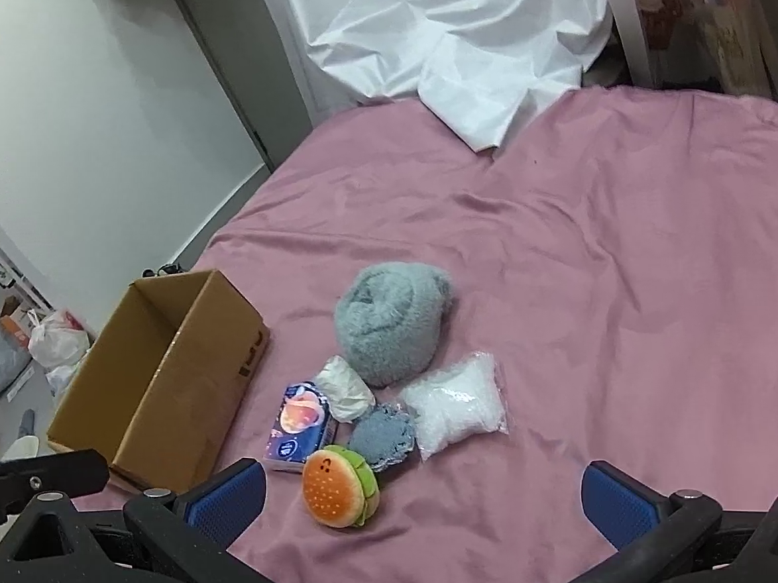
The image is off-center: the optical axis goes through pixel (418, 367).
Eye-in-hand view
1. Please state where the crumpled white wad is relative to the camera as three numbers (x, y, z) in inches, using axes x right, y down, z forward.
(-2.0, 1.2, 13.0)
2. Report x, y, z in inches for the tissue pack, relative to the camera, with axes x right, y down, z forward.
(-3.5, 2.2, 14.1)
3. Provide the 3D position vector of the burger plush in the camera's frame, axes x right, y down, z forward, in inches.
(-1.9, 3.3, 11.0)
